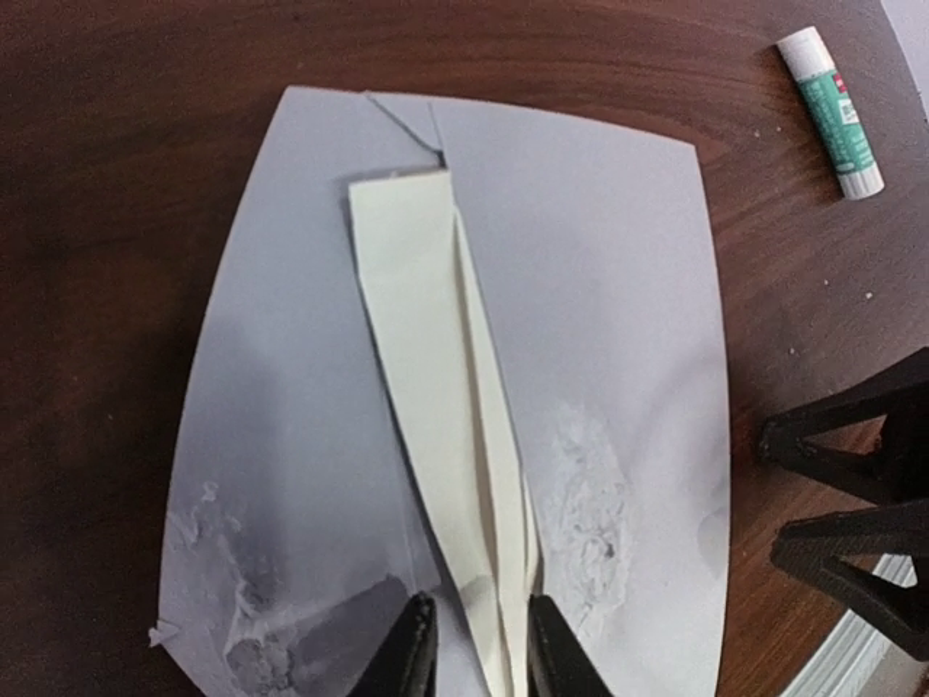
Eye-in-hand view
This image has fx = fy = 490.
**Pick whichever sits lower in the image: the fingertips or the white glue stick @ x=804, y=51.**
the fingertips

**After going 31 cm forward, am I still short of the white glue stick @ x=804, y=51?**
nope

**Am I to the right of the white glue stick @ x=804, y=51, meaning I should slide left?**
nope

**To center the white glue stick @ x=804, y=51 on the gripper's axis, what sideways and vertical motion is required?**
15.4 cm right and 15.5 cm up

